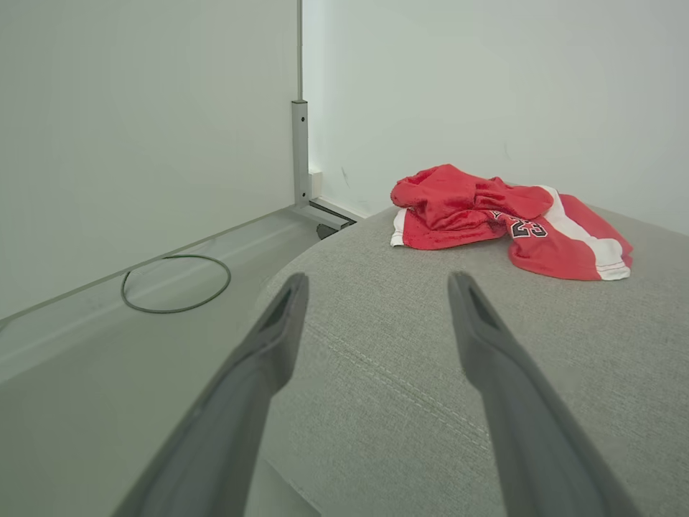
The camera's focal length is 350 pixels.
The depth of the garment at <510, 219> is 35.2 centimetres.
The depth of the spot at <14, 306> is 65.0 centimetres.
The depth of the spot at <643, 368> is 23.9 centimetres.
